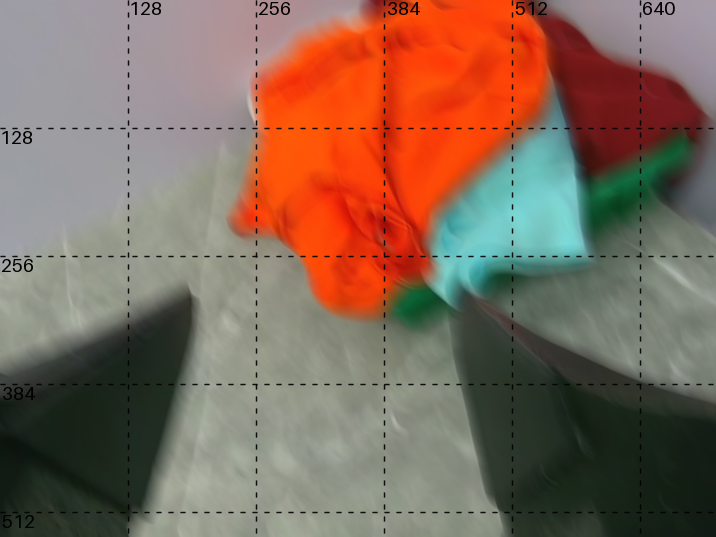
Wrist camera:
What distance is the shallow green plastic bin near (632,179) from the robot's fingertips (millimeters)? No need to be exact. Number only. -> 275
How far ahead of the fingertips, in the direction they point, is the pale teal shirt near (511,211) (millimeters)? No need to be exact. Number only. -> 134
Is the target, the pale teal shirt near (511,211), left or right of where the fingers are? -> right
